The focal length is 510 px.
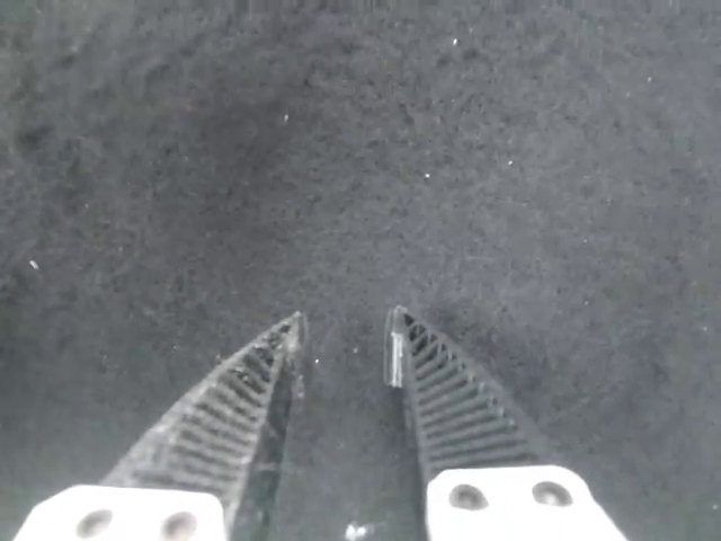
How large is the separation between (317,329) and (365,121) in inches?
2.41

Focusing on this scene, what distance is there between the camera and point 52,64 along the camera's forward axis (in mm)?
142

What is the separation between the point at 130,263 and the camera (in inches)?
5.61

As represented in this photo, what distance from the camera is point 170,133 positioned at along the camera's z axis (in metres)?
0.14

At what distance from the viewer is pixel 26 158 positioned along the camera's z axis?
141 mm

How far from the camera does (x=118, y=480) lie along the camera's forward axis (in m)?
0.08

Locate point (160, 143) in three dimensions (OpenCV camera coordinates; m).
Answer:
(-0.054, -0.033, 0.143)

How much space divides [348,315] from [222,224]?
44 mm

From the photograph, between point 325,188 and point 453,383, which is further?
point 325,188

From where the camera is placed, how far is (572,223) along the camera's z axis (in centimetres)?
14.9

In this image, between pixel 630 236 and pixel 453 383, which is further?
pixel 630 236

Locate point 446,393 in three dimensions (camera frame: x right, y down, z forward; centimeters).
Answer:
(1.8, 2.6, 10.1)

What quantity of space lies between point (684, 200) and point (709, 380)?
53 millimetres

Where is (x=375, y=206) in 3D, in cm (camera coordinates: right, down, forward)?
(0.6, -1.6, 14.6)

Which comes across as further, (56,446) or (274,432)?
(56,446)

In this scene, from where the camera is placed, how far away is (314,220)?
0.15 metres

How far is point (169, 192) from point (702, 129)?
15.6cm

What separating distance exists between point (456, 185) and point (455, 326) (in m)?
0.04

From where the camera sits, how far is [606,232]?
14.9 centimetres

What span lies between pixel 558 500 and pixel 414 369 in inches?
1.55

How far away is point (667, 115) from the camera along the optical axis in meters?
0.15
